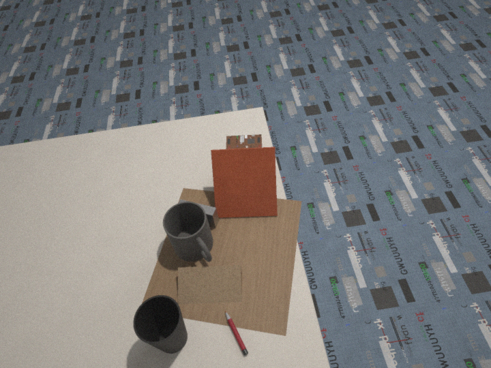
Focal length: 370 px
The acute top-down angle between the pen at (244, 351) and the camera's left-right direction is 63°.
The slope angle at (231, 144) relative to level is 0°.
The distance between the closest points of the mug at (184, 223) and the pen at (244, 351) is 0.10 m.
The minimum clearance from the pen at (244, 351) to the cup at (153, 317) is 0.08 m.
